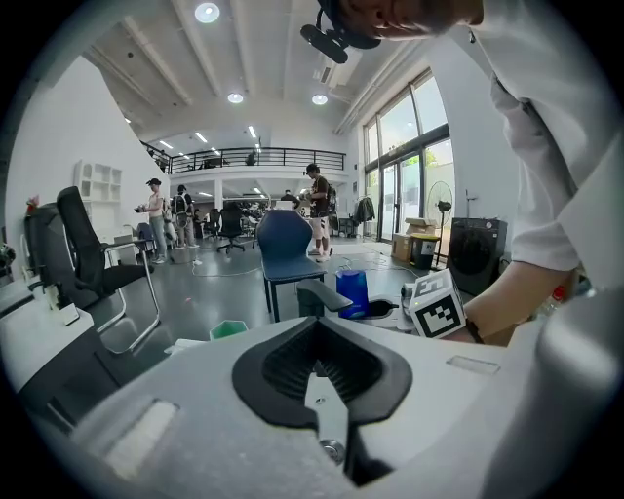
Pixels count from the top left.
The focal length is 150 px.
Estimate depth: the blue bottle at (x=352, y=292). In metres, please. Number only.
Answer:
0.25
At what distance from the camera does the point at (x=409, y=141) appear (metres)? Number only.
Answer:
2.75
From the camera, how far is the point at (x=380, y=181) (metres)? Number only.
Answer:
4.17
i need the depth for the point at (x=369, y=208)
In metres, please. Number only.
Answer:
4.45
